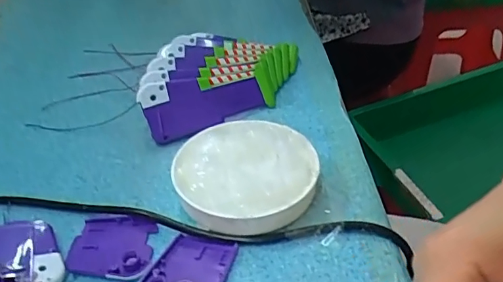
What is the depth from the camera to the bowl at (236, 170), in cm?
36.7
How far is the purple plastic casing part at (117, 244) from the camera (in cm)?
34.2
